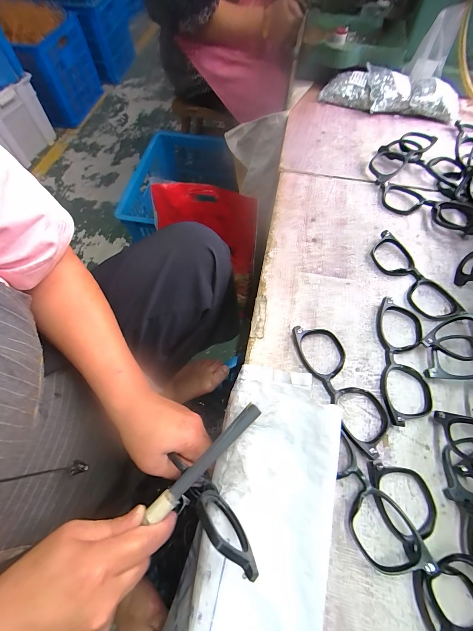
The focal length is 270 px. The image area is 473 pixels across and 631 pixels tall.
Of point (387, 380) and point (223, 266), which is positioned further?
point (223, 266)

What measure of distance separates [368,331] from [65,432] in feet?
1.166

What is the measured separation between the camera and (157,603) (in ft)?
1.409

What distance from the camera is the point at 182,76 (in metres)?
0.872

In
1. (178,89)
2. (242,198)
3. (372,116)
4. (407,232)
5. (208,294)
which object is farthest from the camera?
(178,89)

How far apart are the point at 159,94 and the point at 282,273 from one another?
2.093 m

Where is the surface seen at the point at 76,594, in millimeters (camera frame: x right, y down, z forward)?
(-100, 173, 166)

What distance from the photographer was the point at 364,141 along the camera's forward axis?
1.531 ft

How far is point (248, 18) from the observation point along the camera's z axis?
653mm

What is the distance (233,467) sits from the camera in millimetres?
248

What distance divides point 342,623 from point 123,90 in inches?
100.73

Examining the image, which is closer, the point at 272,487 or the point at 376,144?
the point at 272,487

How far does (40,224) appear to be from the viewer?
0.735 ft

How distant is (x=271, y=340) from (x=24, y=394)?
0.226m

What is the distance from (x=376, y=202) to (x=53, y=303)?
1.463 ft

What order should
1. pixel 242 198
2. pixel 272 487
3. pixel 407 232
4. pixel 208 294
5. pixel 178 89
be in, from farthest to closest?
pixel 178 89 > pixel 242 198 > pixel 407 232 > pixel 208 294 > pixel 272 487

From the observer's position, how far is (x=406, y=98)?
484 mm

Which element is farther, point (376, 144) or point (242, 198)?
point (242, 198)

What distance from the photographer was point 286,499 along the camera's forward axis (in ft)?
0.761

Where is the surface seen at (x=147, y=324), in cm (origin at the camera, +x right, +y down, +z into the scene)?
(-10.9, 1.1, 32.6)

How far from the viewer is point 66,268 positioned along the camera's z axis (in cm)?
28.7

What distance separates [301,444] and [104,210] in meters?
1.495

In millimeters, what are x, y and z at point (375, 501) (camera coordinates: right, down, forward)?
(124, 166, 238)
